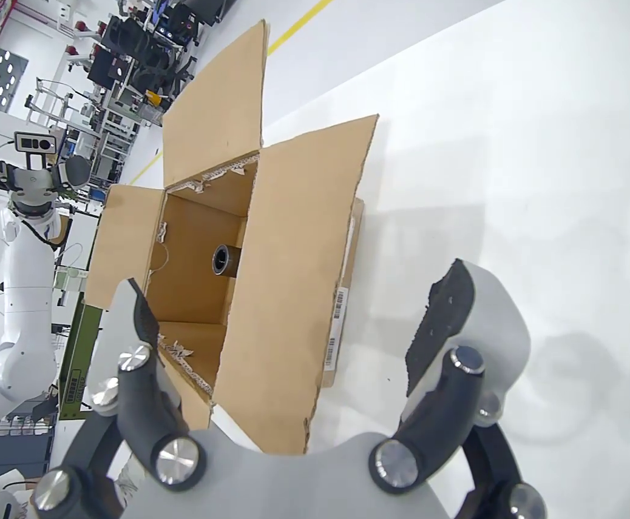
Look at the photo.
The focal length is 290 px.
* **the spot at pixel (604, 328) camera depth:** 19.3 centimeters
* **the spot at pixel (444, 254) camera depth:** 28.7 centimeters
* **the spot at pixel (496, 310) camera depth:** 8.4 centimeters
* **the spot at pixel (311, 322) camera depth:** 17.3 centimeters
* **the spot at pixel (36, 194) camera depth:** 46.2 centimeters
